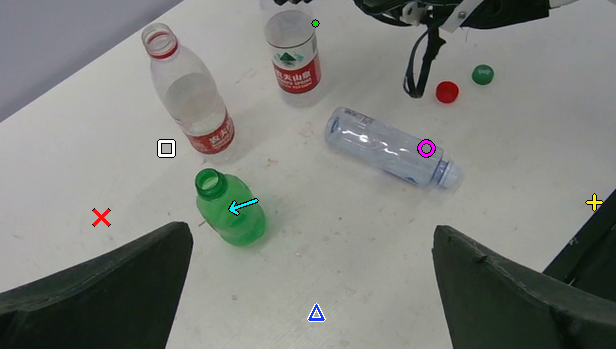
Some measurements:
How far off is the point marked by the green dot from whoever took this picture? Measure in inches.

26.7

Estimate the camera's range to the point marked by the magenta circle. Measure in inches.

20.4

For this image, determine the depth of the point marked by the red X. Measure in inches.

22.4

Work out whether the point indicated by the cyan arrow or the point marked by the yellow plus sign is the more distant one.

point marked by the yellow plus sign

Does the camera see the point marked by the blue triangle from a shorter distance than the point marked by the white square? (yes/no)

Yes

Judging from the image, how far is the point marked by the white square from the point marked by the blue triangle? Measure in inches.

12.5

